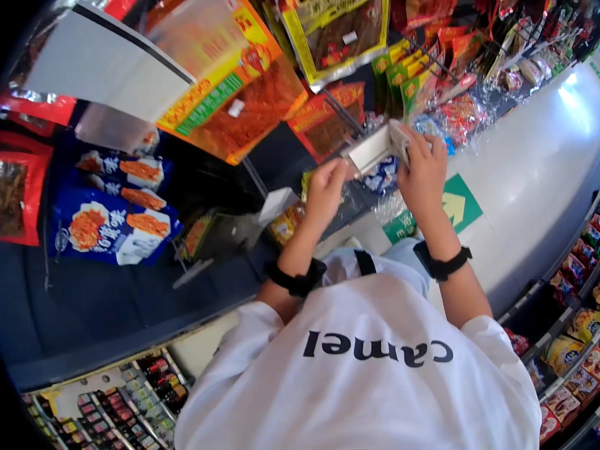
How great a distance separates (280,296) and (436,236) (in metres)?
0.245

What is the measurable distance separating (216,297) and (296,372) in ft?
2.131

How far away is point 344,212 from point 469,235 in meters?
0.731

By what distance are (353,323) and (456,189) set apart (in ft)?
4.108

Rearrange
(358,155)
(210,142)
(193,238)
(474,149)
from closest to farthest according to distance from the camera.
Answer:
(210,142) → (358,155) → (193,238) → (474,149)

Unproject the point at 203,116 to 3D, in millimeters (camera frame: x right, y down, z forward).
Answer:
(-115, -123, 230)

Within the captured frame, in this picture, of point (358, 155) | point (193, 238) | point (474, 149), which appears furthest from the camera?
point (474, 149)

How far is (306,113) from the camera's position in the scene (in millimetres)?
392

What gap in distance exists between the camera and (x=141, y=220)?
27.7 cm

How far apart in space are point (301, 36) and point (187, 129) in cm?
18.3

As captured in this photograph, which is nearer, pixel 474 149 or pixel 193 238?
pixel 193 238

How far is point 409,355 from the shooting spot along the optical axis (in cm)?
18.7

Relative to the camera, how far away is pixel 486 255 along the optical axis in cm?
97.8

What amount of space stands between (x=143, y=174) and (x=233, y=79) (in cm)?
21.1

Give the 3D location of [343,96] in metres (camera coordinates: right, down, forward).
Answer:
(0.079, -0.248, 0.390)

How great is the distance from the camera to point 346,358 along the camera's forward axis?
187 mm

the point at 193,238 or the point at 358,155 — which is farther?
the point at 193,238

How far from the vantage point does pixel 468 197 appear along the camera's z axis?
1.078 metres

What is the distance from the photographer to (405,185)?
0.989 ft

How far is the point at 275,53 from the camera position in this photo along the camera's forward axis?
0.681ft

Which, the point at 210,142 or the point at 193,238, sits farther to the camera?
the point at 193,238

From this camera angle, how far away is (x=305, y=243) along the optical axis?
1.089ft

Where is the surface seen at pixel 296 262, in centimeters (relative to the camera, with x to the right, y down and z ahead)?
(-0.5, 5.6, 33.7)
